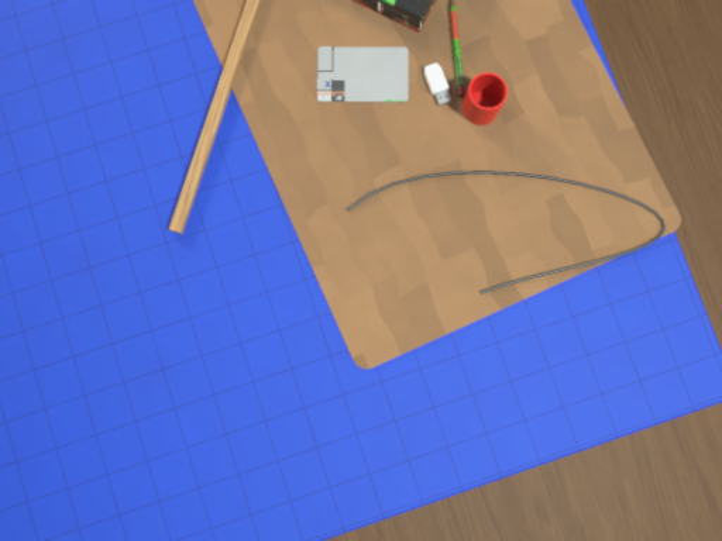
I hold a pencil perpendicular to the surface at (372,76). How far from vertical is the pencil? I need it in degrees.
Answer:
0
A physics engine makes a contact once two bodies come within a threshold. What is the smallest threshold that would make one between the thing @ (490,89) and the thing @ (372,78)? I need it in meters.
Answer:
0.052
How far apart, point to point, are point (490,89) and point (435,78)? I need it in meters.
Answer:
0.052
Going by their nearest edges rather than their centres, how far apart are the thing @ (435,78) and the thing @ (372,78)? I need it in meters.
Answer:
0.015
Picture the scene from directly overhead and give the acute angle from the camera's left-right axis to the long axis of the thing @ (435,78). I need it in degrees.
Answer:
70
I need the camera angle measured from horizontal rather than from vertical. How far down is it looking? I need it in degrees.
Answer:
82
